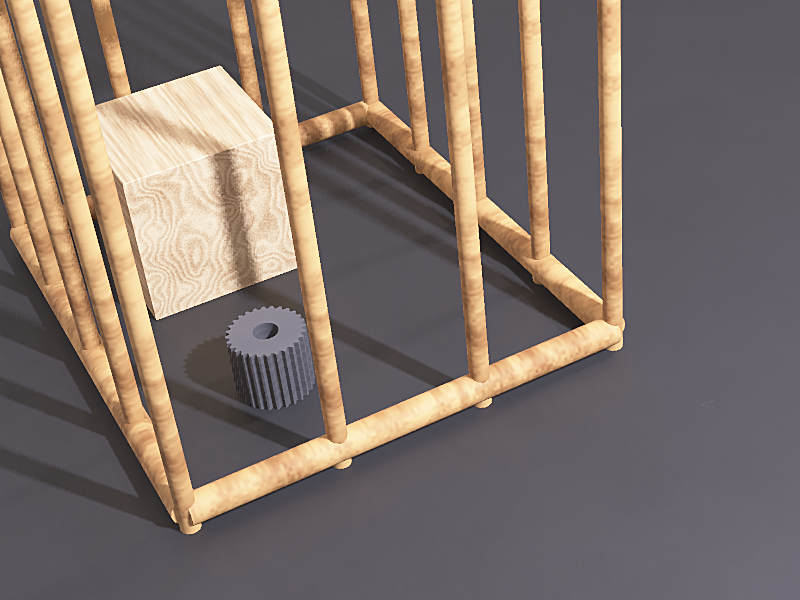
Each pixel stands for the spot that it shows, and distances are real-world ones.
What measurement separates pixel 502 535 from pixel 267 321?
0.369 ft

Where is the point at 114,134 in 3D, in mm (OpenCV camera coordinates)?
(-103, -60, 532)

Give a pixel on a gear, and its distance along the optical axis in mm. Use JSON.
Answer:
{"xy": [270, 357], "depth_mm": 482}

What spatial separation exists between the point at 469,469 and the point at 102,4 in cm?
22.5

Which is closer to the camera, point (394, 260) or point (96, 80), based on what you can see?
point (394, 260)

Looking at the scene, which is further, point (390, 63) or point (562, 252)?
point (390, 63)

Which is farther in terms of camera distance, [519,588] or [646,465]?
[646,465]

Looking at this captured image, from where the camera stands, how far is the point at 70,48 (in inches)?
13.90

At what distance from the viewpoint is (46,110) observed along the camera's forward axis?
40.9 centimetres

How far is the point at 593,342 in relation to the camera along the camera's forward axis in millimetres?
493

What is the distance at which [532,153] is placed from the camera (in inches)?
19.77

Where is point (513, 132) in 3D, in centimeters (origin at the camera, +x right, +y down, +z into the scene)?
(4.8, -7.0, 62.1)

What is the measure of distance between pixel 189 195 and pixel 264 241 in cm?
3.8

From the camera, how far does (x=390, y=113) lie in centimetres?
62.1

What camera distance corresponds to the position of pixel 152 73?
2.277 feet

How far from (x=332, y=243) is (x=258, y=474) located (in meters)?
0.138

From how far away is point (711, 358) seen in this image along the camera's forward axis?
494 millimetres

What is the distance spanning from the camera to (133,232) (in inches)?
20.41
